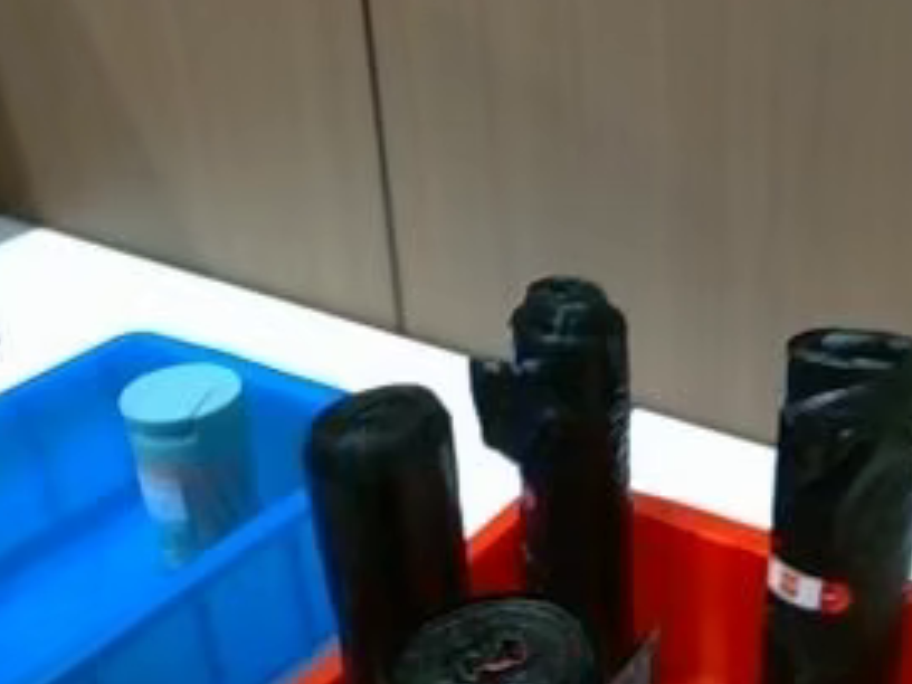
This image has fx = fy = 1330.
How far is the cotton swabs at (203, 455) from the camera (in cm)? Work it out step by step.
True span ≈ 4.4 cm
Endpoints: (140, 472), (250, 443)
Span in pixels = √((250 - 140)² + (472 - 443)²) = 114 px
Depth = focal length · true span / span in pixels = 1330 · 4.4 / 114 = 51.3 cm
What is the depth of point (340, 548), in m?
0.358
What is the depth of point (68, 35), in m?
0.813
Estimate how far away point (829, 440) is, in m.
0.379
